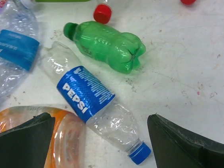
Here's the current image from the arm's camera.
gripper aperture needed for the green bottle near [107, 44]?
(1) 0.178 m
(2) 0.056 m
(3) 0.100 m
(2)
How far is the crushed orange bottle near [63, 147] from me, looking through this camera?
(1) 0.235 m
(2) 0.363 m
(1)
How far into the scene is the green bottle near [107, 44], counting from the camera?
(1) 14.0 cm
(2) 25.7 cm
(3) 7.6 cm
(2)
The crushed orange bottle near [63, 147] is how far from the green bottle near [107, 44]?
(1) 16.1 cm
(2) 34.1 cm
(1)
